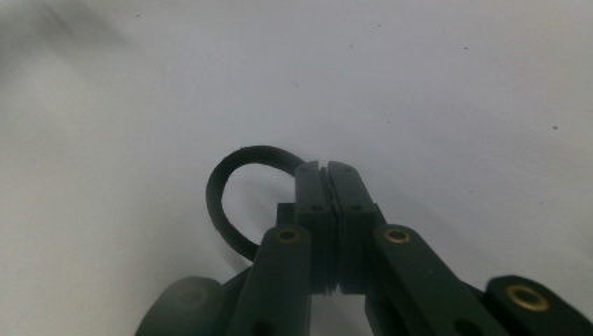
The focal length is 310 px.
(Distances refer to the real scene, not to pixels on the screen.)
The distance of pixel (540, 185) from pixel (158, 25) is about 0.260 metres.
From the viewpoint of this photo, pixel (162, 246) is 0.130 metres away.
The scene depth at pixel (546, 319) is 0.048 metres.
